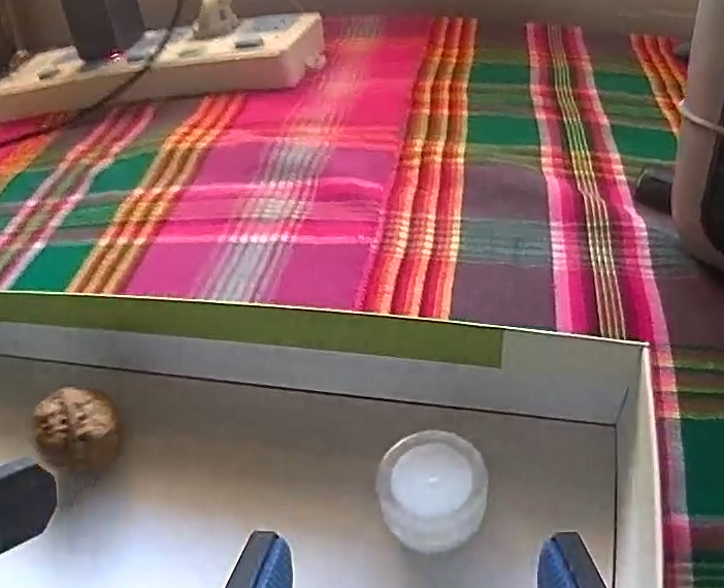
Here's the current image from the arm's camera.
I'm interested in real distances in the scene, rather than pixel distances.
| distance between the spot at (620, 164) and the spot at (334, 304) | 0.158 metres. |
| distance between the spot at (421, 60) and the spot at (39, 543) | 0.345 metres. |
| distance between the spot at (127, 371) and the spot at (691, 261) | 0.212 metres. |
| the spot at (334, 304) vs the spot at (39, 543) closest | The spot at (39, 543). |
